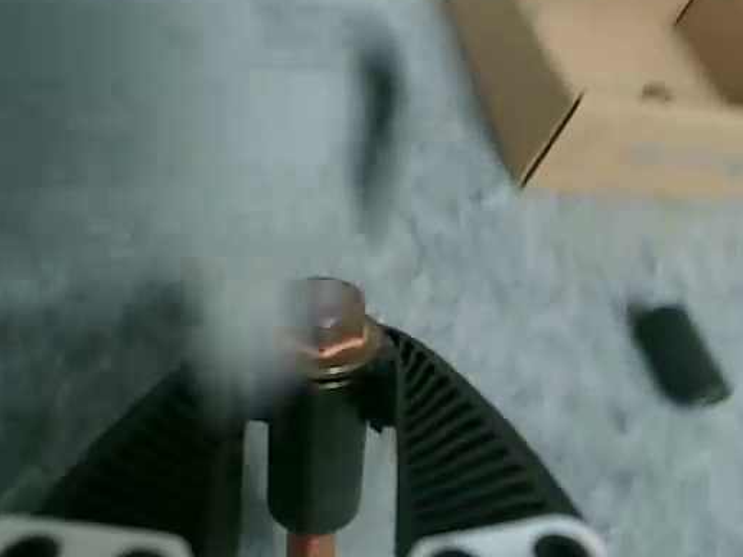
Can you estimate how wide the loose sleeve at (680, 354) actually is? Answer in a sentence.
Answer:
The estimated width of the loose sleeve at (680, 354) is 0.020 meters.
What does the loose sleeve at (680, 354) measure lengthwise? Answer in a sentence.
Answer:
The estimated length of the loose sleeve at (680, 354) is 0.035 meters.
Find the distance between the held sleeve at (315, 440) and the camera. Answer in a sentence.
Answer:
As far as I can tell, the held sleeve at (315, 440) is 0.111 meters from the camera.
Is the loose sleeve at (680, 354) nearer the camera than the held bolt, or is it the reverse? Answer in a sentence.
Answer:
Of the loose sleeve at (680, 354) and the held bolt, nearest the camera position is the held bolt.
